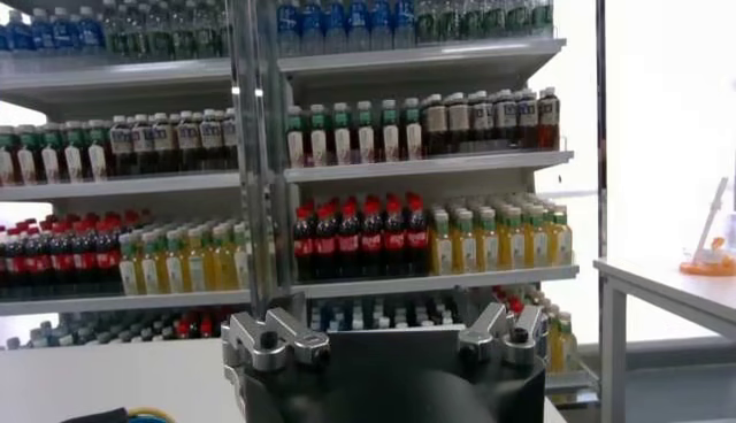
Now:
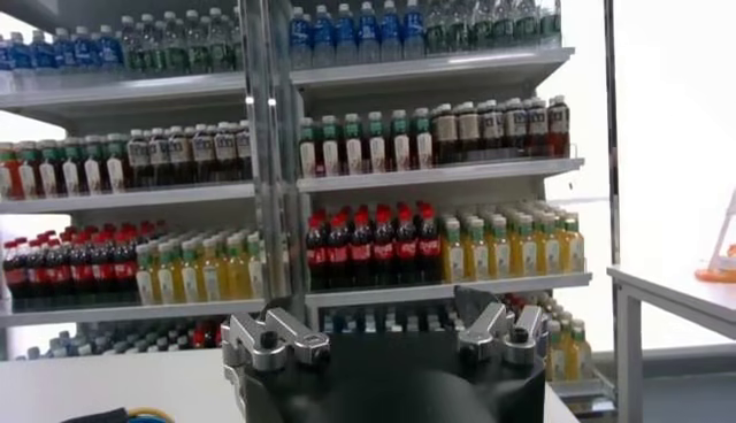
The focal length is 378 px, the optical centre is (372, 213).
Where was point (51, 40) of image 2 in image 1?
[28, 21]
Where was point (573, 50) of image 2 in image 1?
[564, 41]
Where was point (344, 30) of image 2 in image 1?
[333, 17]
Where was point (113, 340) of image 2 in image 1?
[96, 331]
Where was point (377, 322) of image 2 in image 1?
[365, 314]
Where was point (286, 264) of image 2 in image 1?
[273, 255]
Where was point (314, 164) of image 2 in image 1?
[302, 154]
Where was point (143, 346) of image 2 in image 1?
[127, 337]
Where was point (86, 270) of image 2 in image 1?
[67, 260]
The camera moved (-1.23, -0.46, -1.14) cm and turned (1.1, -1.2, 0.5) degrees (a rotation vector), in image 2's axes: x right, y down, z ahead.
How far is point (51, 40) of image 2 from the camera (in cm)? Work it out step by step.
Match in image 1: (28, 21)
Lens distortion: small
Without the rotation = (28, 21) rotated by (-1.1, 1.2, -0.5) degrees = (44, 36)
Parallax in x = 44 − 51 = -7 px, too small to triangulate
Depth ≈ 124.1 cm
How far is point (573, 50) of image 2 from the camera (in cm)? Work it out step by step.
Match in image 1: (564, 41)
Lens distortion: small
Without the rotation = (564, 41) rotated by (-1.1, 1.2, -0.5) degrees = (571, 46)
Parallax in y = 46 − 50 = -4 px, too small to triangulate
Depth ≈ 117.1 cm
